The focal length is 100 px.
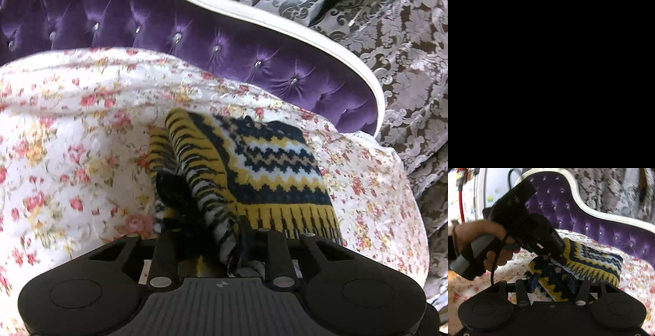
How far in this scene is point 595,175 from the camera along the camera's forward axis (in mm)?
405

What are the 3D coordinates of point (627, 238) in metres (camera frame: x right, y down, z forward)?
(0.379, -0.071, 0.379)

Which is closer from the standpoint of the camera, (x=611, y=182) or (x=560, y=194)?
(x=611, y=182)

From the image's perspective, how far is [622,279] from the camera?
0.23 m

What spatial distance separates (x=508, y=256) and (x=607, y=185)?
1.973 ft

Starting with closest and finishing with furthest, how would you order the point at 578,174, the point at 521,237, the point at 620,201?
the point at 521,237
the point at 620,201
the point at 578,174

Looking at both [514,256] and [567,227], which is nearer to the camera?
[514,256]

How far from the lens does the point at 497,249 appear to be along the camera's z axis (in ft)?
0.41

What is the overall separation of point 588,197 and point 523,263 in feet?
1.76

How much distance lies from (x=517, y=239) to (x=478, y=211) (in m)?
0.75

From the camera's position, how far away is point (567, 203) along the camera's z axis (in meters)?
0.57

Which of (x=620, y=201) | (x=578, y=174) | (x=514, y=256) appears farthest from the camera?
(x=578, y=174)

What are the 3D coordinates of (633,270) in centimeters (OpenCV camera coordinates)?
(30.6, 6.6, 26.6)

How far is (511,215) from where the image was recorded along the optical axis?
0.385ft

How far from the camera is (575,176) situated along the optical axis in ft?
1.69

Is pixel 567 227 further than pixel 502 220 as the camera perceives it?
Yes

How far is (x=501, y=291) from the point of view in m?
0.07

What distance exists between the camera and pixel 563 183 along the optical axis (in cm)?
53.1

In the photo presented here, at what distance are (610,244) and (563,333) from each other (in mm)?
528

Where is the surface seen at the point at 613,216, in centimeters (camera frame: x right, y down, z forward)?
(33.7, -20.3, 43.2)

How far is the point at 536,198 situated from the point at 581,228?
375 mm

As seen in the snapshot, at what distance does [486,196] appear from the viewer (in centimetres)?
54.1

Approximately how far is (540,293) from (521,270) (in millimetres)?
107
